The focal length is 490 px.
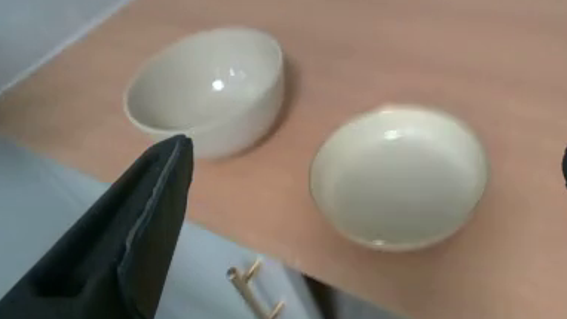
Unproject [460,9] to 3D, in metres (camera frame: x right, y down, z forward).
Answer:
(0.224, -0.189, 0.587)

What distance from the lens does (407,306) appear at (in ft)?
1.052

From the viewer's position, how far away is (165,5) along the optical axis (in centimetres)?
72.6

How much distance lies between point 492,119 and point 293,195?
0.199 m

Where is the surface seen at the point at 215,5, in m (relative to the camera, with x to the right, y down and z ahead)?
(-0.091, -0.216, 0.697)

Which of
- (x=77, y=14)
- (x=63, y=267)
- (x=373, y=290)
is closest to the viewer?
(x=63, y=267)

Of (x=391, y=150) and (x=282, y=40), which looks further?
(x=282, y=40)

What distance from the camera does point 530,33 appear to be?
0.524 metres

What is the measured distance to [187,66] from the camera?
1.634 feet

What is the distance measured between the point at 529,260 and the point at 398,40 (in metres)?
0.316

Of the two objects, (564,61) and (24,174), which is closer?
(564,61)

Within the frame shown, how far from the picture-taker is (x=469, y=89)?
470 millimetres

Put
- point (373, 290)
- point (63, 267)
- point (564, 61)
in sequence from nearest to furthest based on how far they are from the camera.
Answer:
point (63, 267)
point (373, 290)
point (564, 61)

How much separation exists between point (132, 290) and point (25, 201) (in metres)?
0.688

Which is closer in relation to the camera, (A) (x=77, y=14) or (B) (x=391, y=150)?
(B) (x=391, y=150)

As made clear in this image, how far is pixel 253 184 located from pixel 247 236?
2.20 inches

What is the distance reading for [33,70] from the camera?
64.5 centimetres

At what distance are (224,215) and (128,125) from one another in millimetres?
180

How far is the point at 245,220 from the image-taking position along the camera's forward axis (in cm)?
40.0

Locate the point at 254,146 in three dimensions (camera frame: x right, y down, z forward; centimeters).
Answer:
(-2.5, -1.2, 46.5)

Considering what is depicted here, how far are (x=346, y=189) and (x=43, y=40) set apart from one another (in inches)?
18.17

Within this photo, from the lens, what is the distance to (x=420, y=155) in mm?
409

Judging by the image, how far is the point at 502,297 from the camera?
309 millimetres
